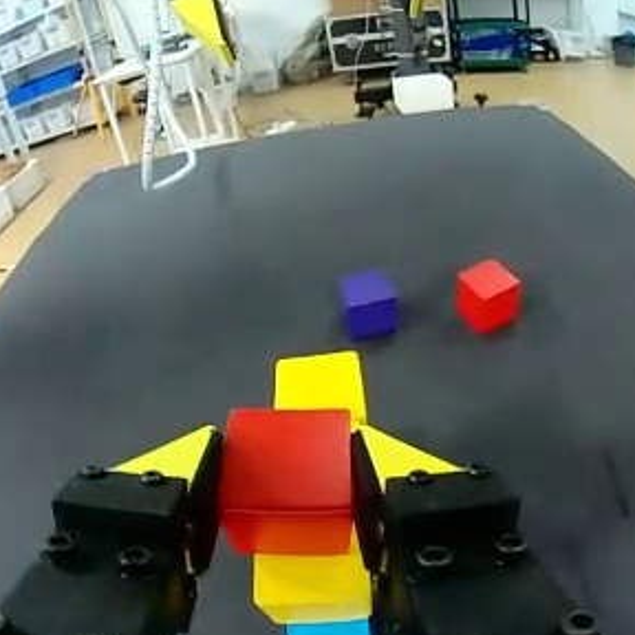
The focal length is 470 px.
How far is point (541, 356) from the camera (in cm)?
25.1
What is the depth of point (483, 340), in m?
0.27
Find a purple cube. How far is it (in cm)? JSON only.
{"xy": [369, 296], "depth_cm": 28.3}
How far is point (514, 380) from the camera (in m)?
0.24
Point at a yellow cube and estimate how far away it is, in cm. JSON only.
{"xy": [325, 380], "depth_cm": 15.8}
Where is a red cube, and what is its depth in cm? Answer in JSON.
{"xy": [488, 289], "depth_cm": 26.7}
